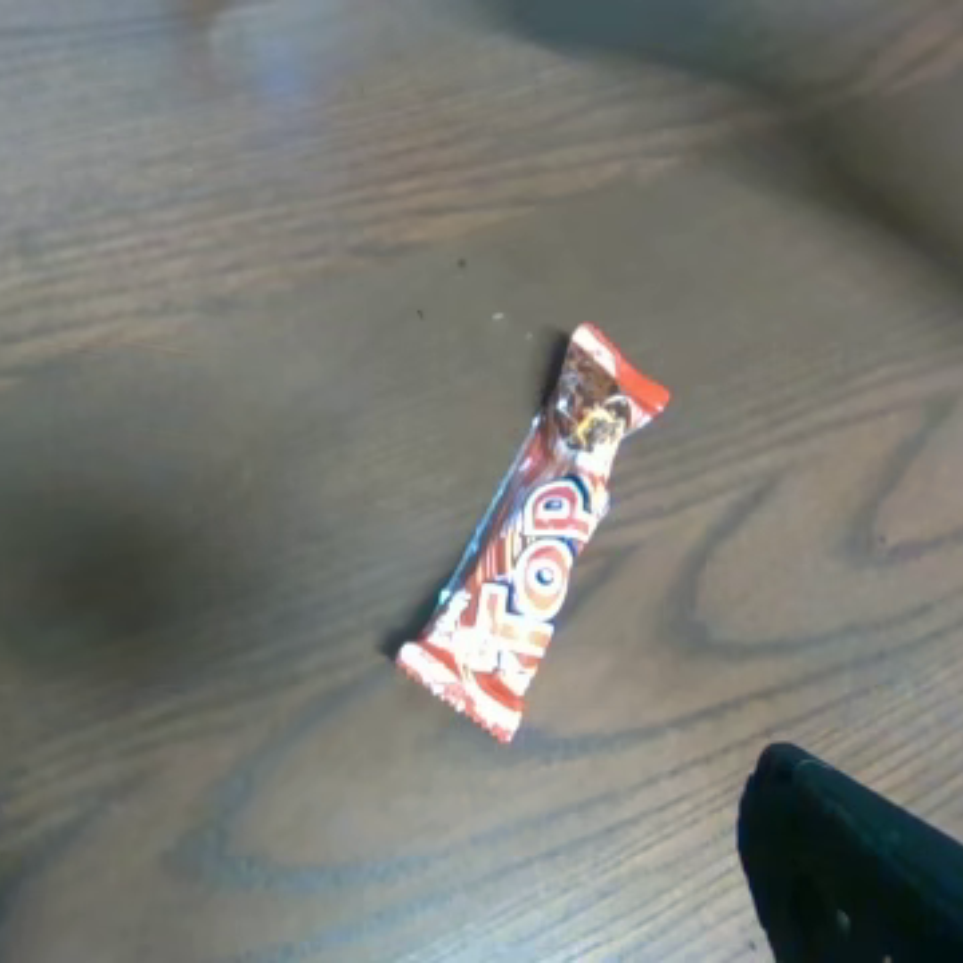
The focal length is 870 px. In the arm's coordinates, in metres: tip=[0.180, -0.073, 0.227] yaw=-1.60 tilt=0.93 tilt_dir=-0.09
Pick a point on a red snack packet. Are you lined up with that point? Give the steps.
Red snack packet: pixel (474, 654)
Spot straight below the gripper: (309, 881)
Offset right in the image: about 0.062 m
Offset up in the image: about 0.082 m
Image right, in the arm's axes = (cos(yaw), sin(yaw)) = (cos(-1.60), sin(-1.60)) = (-0.029, -1.000)
Image up, in the arm's axes = (-sin(yaw), cos(yaw)) = (1.000, -0.029)
Move = offset right * image right + offset up * image up = 0.062 * (-0.029, -1.000) + 0.082 * (1.000, -0.029) = (0.080, -0.064) m
Target = tip + move = (0.180, -0.073) + (0.080, -0.064) = (0.260, -0.137) m
Length of the move = sqrt(0.080^2 + (-0.064)^2) = 0.102 m
Lined up (within 0.02 m)? 0.102 >= 0.02, so no
